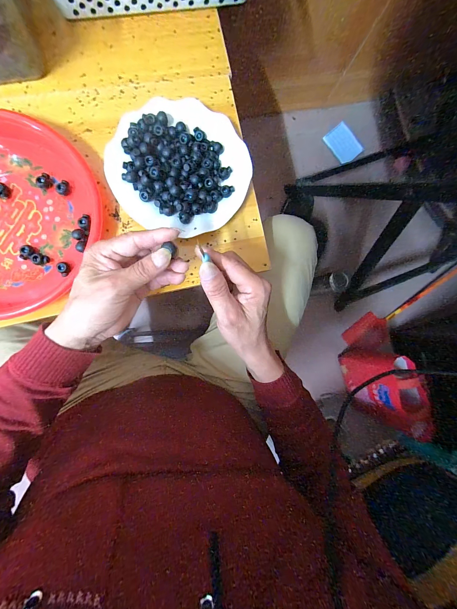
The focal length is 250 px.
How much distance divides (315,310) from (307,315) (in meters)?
0.043

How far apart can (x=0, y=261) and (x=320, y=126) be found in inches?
40.07

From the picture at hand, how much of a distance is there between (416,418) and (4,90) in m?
1.086

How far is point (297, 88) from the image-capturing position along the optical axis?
2.653 ft

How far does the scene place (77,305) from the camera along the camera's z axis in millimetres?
229

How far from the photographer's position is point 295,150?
928 mm

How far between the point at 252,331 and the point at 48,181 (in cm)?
33.1

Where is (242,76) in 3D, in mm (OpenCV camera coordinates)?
(44, -704, 758)

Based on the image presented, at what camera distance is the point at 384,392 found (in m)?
0.749

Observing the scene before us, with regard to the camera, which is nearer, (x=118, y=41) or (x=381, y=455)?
(x=118, y=41)

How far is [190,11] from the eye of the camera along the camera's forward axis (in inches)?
14.09

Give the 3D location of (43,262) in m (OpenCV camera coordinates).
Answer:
(-0.242, -0.055, 0.321)

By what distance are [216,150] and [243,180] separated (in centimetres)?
5.5

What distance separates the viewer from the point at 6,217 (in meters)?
0.322

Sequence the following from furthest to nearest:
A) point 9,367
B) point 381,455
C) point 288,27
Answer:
point 288,27
point 381,455
point 9,367

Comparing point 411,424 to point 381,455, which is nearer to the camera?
point 381,455

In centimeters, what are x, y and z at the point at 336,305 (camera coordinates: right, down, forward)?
(40.1, 0.5, 91.5)

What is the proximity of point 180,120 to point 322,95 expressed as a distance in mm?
757

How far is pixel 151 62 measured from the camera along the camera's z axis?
1.161 feet

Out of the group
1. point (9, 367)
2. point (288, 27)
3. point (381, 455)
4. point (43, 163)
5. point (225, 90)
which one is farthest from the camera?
point (288, 27)

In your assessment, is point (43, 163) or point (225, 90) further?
point (225, 90)

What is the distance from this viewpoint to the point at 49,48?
0.333 m

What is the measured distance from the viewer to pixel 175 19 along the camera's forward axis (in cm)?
35.9
